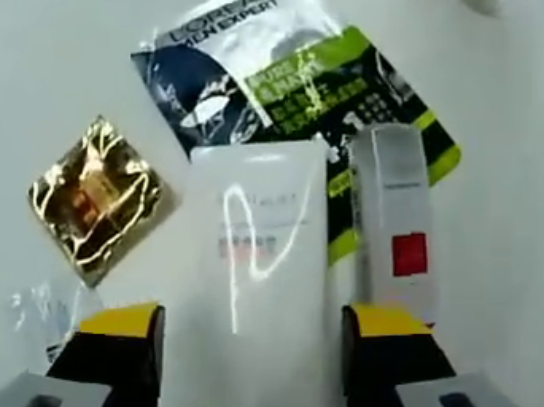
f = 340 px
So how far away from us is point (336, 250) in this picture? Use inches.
5.9 inches.
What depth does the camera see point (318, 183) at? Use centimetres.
14.5 centimetres.
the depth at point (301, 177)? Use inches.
5.8 inches.
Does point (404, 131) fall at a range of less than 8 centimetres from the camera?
No.
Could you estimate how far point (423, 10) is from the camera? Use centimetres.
18.1 centimetres.
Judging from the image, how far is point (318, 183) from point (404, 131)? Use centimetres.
4.3 centimetres.
